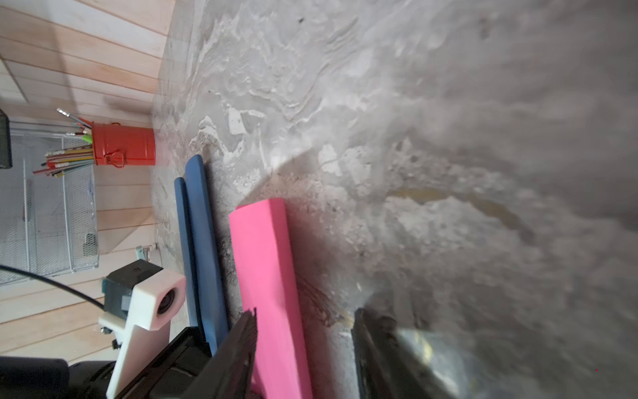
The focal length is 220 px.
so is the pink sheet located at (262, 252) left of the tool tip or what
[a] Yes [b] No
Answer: a
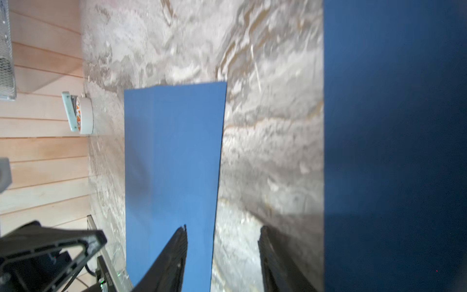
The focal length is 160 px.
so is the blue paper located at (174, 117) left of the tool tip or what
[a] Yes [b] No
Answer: a
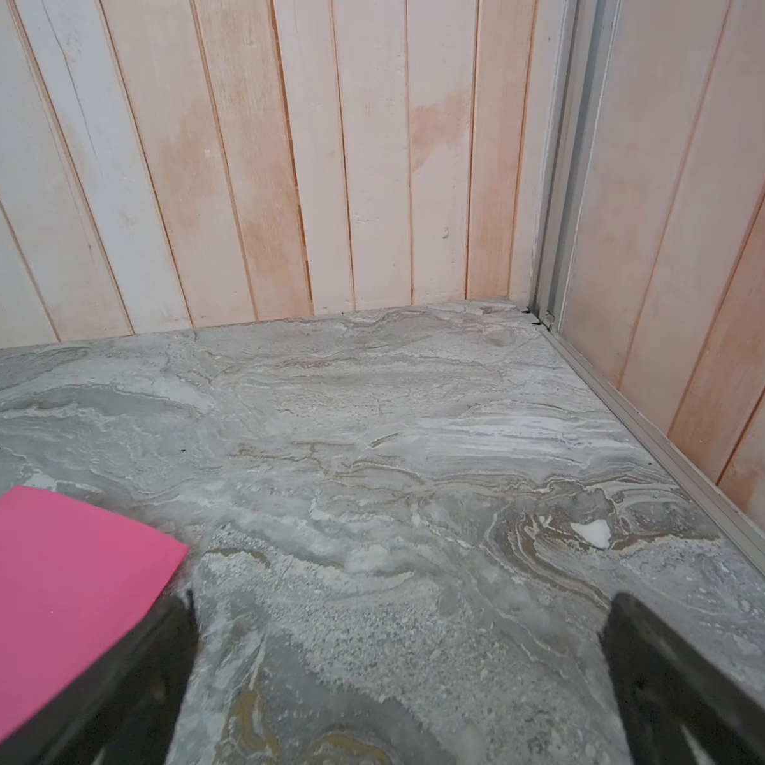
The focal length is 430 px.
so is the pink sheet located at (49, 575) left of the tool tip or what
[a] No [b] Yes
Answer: b
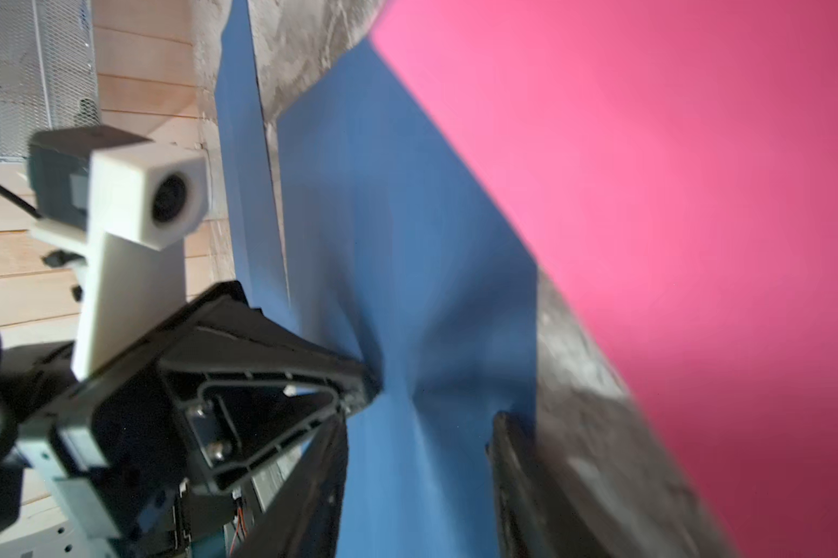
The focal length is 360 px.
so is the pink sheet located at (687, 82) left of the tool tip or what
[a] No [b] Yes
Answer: a
